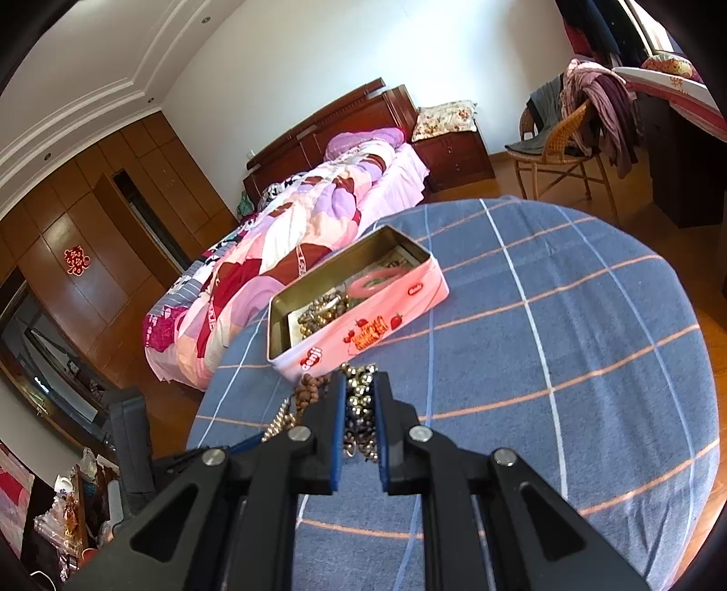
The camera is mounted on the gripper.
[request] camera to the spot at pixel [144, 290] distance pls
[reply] 240.1 centimetres from the camera.
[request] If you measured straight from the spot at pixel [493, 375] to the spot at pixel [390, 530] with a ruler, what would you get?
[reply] 13.2 centimetres or so.
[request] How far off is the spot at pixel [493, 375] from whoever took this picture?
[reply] It's roughly 18.6 centimetres from the lens.
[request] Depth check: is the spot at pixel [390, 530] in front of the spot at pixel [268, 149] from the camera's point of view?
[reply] Yes
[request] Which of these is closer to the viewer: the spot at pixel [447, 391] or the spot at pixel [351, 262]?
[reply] The spot at pixel [447, 391] is closer to the camera.
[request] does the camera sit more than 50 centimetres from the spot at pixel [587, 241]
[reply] No
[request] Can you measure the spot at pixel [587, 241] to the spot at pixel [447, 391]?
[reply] I get 21.0 centimetres.
